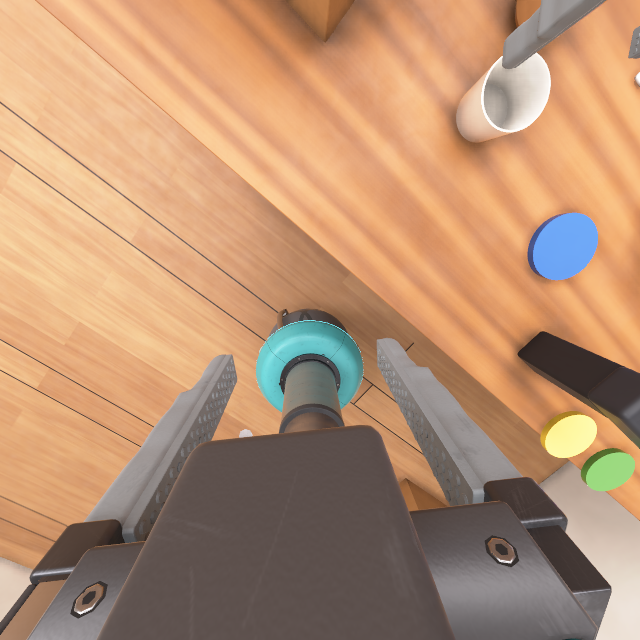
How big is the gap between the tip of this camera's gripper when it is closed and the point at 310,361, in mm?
731

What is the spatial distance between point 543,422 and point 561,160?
0.384m

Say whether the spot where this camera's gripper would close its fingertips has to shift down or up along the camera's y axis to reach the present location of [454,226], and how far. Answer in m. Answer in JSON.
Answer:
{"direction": "up", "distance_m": 0.141}

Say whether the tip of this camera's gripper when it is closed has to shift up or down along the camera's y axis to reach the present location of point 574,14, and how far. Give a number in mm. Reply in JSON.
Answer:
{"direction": "up", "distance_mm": 181}

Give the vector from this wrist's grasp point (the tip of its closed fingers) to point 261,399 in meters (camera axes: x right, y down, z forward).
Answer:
(-0.274, 0.360, 1.235)

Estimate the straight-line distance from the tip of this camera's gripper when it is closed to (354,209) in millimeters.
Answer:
251

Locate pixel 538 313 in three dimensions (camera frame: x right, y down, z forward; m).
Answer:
(0.308, -0.009, 0.411)

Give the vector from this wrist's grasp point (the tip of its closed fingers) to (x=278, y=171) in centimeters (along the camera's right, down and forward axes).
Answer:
(-4.0, -19.5, 17.2)

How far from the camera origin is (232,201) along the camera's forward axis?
1126 millimetres

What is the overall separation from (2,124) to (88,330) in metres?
0.771

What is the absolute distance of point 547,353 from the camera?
386mm

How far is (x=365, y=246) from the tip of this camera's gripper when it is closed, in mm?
243

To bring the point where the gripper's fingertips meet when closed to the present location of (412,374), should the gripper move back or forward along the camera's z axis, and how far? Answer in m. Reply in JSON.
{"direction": "back", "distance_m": 0.044}

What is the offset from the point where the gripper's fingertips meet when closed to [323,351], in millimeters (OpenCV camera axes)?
(19, 75, 740)

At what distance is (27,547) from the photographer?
1.616 m

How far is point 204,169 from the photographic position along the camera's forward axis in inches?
42.79

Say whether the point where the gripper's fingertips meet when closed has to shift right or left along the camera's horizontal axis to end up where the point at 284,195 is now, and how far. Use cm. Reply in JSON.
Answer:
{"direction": "left", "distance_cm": 3.5}

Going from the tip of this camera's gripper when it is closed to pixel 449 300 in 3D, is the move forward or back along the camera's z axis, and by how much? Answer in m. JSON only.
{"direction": "forward", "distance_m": 0.231}

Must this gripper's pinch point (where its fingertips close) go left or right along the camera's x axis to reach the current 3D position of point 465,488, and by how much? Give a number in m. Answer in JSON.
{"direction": "right", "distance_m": 0.045}

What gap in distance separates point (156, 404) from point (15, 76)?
4.278ft
